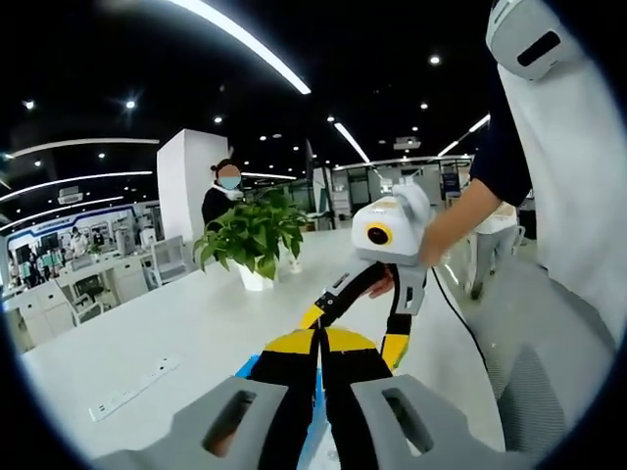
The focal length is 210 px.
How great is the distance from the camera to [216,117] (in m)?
2.772

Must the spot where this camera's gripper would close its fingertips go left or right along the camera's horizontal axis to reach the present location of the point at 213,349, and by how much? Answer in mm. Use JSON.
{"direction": "left", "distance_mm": 234}

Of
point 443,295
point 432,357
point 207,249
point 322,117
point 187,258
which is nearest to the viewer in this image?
point 432,357

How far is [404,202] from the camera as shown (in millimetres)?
201

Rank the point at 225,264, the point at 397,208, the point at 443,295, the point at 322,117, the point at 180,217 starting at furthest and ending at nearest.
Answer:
1. the point at 322,117
2. the point at 180,217
3. the point at 225,264
4. the point at 443,295
5. the point at 397,208

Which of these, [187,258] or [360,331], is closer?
[360,331]

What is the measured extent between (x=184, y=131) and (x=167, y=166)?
711 mm

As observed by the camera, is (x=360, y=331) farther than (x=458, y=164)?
No

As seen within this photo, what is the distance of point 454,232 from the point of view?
240 millimetres

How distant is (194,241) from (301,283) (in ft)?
8.889

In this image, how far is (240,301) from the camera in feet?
2.021

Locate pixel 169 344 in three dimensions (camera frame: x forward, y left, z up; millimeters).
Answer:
(362, 364, -268)

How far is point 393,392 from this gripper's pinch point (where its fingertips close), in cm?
7.0

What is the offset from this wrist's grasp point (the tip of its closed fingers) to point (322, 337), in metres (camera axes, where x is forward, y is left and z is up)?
(-0.009, 0.000, 0.001)

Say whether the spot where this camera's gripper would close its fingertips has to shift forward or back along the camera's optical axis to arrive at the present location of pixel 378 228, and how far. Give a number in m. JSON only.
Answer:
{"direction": "forward", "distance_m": 0.081}

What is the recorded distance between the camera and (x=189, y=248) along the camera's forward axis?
263.0cm

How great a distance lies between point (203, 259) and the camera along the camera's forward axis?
55.1 cm

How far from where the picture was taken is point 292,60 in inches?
73.98

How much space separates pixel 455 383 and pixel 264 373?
1.024 ft

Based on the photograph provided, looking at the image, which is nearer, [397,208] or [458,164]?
[397,208]

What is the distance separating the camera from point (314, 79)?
2384 millimetres

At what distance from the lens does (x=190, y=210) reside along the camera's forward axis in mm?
2711

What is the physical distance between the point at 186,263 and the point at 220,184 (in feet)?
4.616

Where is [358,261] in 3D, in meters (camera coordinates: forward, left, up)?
(0.246, -0.049, -0.032)

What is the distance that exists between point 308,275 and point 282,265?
0.213m

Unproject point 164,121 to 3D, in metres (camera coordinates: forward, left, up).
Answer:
(2.277, 2.484, 1.849)

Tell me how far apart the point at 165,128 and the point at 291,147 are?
3.186 metres
